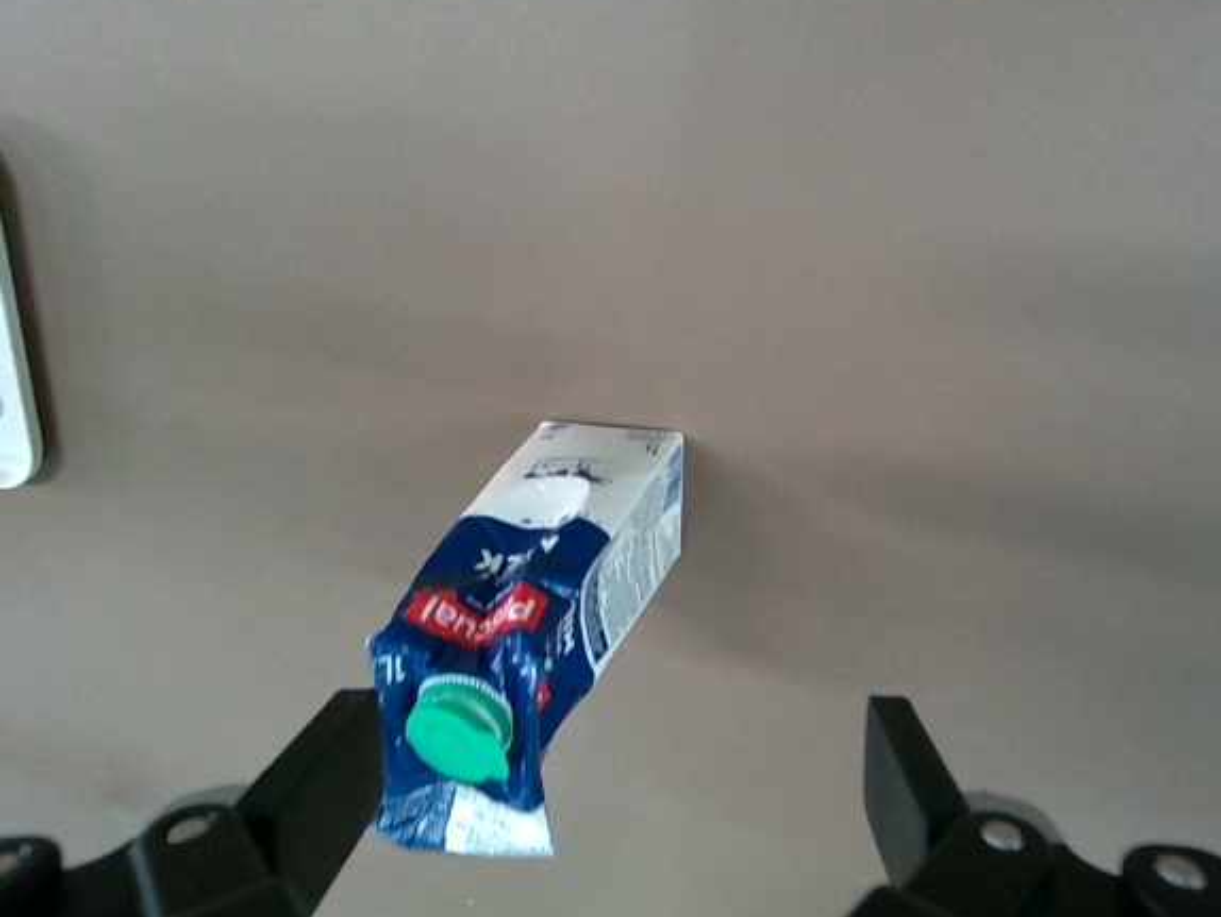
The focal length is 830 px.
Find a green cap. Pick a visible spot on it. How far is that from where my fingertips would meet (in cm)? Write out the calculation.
Where the fingertips would meet: at (631, 715), depth ≈ 16.4 cm
Green cap: at (460, 715), depth ≈ 24.2 cm
Ahead = object depth - fingertip depth = 24.2 - 16.4 = 7.8 cm
Right of the fingertips ≈ -5.5 cm
Down from the fingertips ≈ 2.9 cm
Distance = √(ahead² + right² + down²) = √(7.8² + (-5.5)² + 2.9²) = 10.0 cm
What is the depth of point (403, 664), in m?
0.256
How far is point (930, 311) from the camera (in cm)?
36.4
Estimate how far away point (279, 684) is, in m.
0.535
